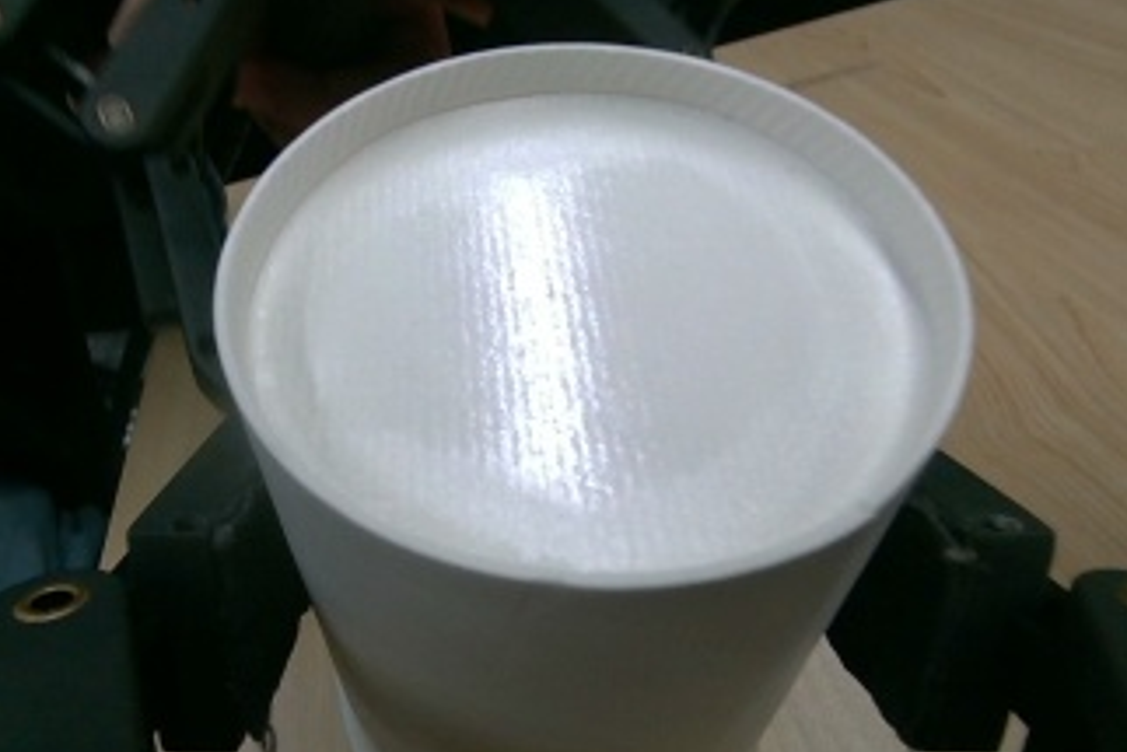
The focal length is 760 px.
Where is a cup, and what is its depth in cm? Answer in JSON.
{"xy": [596, 320], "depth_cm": 6.7}
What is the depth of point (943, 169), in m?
0.329
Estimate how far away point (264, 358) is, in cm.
6.6
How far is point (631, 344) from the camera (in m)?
0.066
